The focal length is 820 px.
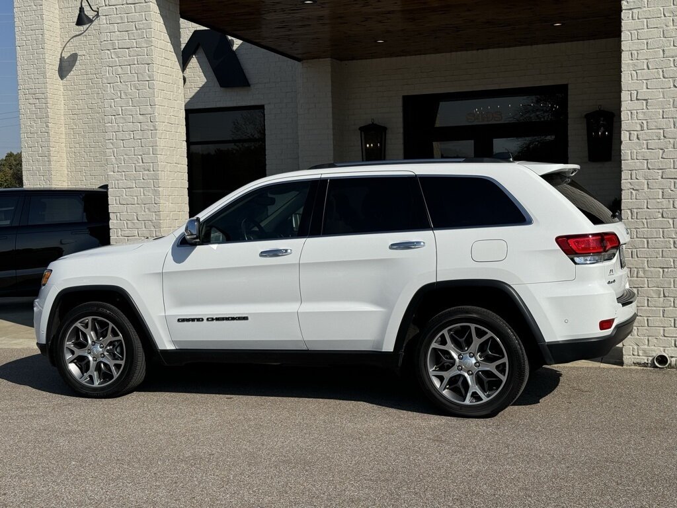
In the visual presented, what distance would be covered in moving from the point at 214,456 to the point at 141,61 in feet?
17.9

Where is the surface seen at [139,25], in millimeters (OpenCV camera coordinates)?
(-2224, -2549, 9180)

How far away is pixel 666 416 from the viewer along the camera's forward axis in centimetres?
591

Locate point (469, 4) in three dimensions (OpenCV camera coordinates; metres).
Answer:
(1.61, -3.07, 10.13)

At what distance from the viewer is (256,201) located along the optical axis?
6.61 m

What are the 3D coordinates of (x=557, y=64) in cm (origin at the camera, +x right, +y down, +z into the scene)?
(343, -297, 1290)

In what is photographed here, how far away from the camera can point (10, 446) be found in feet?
18.1

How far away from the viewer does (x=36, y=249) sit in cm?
1137

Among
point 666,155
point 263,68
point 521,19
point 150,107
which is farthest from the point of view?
point 263,68

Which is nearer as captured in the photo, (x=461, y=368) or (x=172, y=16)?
(x=461, y=368)

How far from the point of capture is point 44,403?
6.75 meters

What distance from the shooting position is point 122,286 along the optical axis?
22.0ft

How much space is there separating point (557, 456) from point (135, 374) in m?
3.45

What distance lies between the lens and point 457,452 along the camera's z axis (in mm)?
5160

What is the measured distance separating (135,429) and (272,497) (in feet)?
5.88

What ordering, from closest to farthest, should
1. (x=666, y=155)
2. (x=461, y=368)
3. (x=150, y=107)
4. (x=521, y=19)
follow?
(x=461, y=368) → (x=666, y=155) → (x=150, y=107) → (x=521, y=19)

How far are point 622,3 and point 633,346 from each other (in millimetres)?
3193

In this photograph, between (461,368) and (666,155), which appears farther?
(666,155)

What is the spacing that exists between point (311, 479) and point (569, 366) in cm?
371

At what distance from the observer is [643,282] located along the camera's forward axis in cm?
767

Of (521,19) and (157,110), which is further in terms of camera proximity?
(521,19)

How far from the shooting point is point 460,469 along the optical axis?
15.8 feet

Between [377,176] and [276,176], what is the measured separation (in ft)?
2.75
